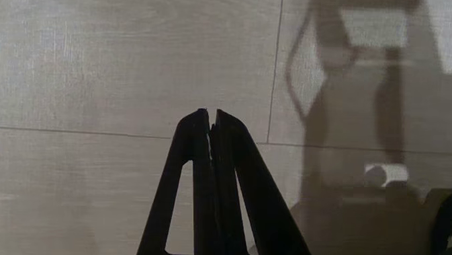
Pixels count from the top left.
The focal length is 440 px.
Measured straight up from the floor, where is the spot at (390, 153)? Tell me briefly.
Its height is 0 mm.
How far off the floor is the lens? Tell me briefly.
It's 503 mm up.
